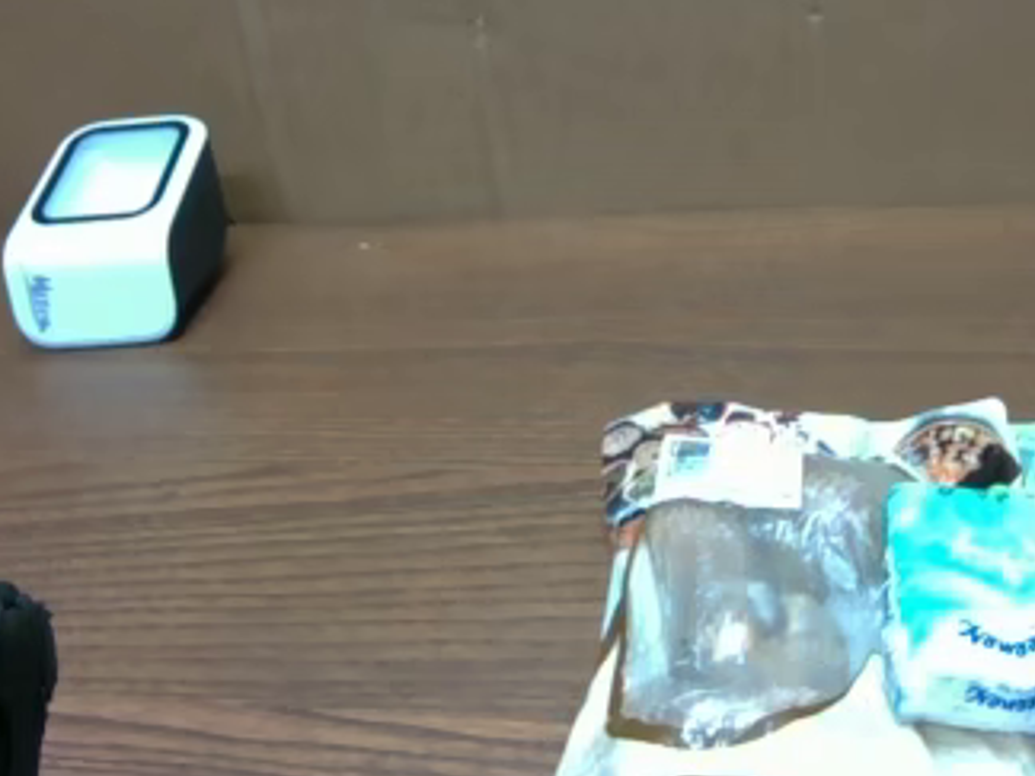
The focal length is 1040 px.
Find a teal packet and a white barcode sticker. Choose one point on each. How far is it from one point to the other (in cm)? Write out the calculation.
Teal packet: at (988, 566), depth ≈ 27.4 cm
White barcode sticker: at (733, 467), depth ≈ 34.9 cm
Gap in the image plane ≈ 5.9 cm
Depth gap = 34.9 - 27.4 = 7.5 cm
Total distance = √(gap in the image plane² + depth gap²) = √(5.9² + 7.5²) = 9.5 cm
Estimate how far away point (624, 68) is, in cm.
60.7
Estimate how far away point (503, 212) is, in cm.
65.9
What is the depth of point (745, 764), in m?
0.25
